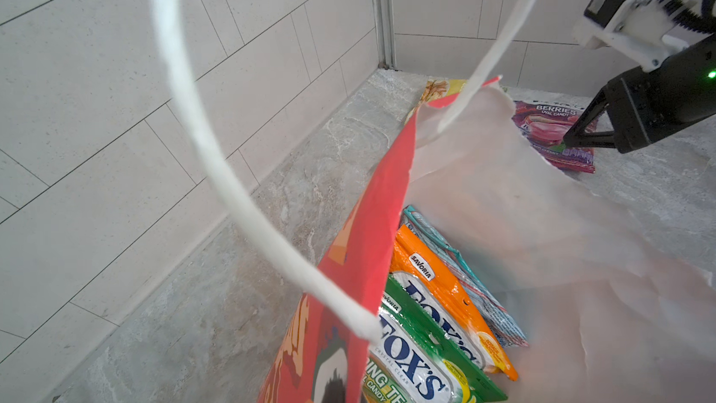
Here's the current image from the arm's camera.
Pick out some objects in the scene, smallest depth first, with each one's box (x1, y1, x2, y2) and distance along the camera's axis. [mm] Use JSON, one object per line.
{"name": "orange candy bag", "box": [390, 225, 518, 380], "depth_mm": 259}
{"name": "teal striped candy bag", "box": [402, 205, 529, 346], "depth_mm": 281}

